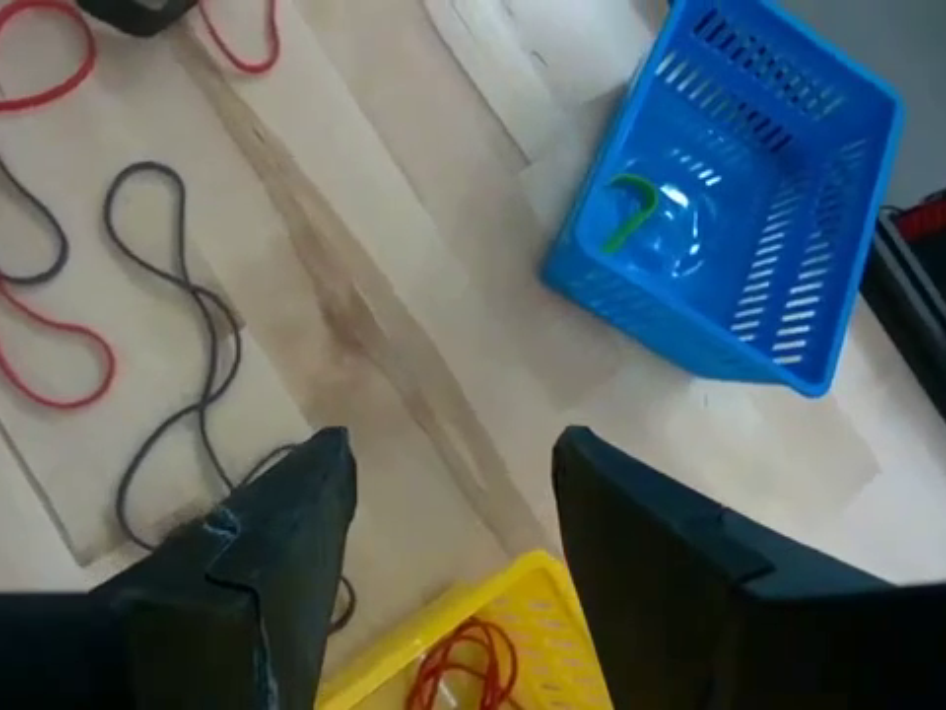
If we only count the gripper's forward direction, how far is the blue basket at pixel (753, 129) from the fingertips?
The blue basket at pixel (753, 129) is 23.0 cm ahead.

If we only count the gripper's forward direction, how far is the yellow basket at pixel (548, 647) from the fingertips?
The yellow basket at pixel (548, 647) is 6.9 cm ahead.

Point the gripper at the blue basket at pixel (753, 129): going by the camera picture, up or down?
It's up.

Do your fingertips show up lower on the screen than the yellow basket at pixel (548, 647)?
No.

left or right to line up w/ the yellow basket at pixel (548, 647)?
Confirmed: right.

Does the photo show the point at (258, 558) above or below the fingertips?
The point at (258, 558) appears below the fingertips in the photo.

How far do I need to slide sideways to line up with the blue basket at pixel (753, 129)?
Close to 15.9 cm to the right.

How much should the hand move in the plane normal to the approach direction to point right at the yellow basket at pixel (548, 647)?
The alignment correction needed for the yellow basket at pixel (548, 647) in the end effector's frame is 3.8 cm to the right and 11.2 cm down.

